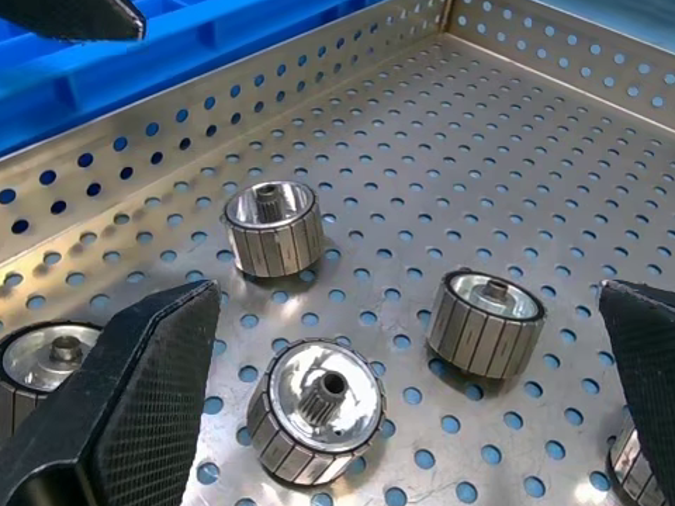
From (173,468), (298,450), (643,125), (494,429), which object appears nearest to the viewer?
(173,468)

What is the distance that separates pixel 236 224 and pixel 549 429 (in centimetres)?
12.8

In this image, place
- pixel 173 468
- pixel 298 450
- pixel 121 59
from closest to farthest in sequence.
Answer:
pixel 173 468
pixel 298 450
pixel 121 59

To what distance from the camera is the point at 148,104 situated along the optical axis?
223 millimetres

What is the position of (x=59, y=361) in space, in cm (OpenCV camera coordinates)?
(-7.7, 3.0, 15.4)

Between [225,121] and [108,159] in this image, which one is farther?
[225,121]

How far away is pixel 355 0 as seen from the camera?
1.064 feet

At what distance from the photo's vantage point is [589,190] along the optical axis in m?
0.275

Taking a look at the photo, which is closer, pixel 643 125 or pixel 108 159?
pixel 108 159

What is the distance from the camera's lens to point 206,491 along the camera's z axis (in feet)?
0.520

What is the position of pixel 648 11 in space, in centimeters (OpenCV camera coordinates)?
(25.8, -20.0, 44.1)

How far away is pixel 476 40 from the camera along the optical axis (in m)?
0.377

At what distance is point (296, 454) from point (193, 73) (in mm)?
179

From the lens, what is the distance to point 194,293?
0.300 feet

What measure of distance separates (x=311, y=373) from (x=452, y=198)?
13.3 cm

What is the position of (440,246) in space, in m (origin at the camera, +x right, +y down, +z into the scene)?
(0.045, -0.003, 0.237)

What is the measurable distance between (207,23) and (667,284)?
23.1 centimetres

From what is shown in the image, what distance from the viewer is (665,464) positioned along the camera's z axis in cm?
7.9

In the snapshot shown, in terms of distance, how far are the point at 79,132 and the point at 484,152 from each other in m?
0.194

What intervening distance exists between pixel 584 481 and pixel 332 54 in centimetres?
23.7

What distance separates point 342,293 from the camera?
21.6 cm

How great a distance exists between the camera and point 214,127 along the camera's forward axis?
0.860 ft

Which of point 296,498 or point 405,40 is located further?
point 405,40
